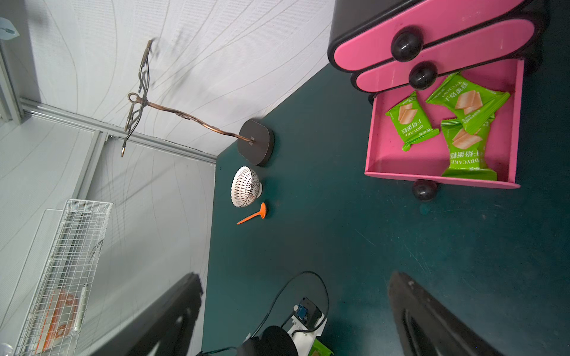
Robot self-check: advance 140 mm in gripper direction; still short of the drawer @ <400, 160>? Yep
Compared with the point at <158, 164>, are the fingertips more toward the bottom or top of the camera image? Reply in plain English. The fingertips are closer to the bottom edge than the point at <158, 164>.
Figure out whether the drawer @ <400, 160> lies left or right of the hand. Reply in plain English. Pretty sure it's right.
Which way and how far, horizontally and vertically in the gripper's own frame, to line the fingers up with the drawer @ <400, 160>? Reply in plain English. You'd move 180 mm right and 42 mm down.
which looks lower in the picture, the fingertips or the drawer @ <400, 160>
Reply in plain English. The fingertips are lower in the picture.
